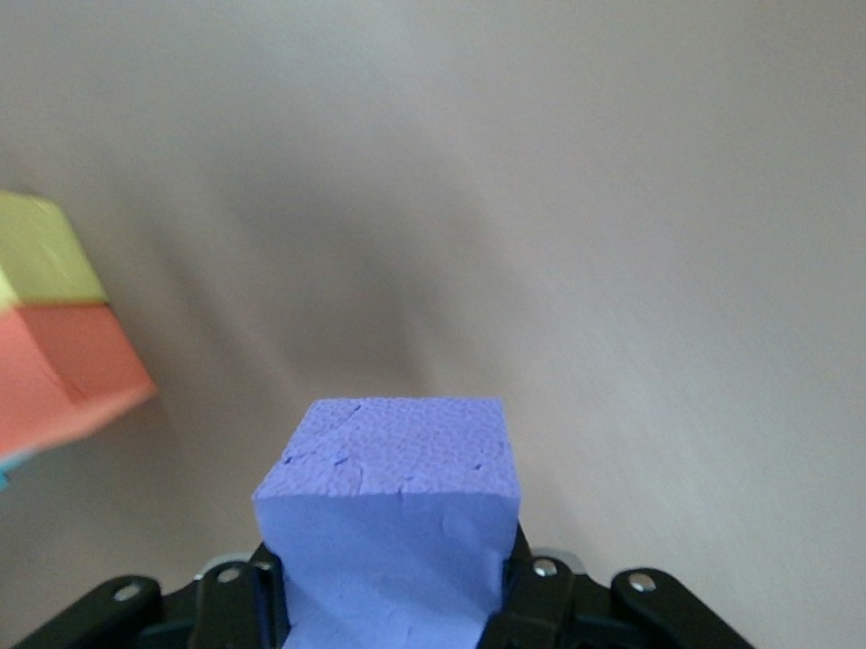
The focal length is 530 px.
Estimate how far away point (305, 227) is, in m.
0.29
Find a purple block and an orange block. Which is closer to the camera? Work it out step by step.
Purple block: pixel (389, 500), depth: about 11.6 cm
Orange block: pixel (73, 372), depth: about 26.4 cm
Depths: 11.6 < 26.4
Closer: purple block
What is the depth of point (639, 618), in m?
0.10
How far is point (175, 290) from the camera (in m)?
0.30
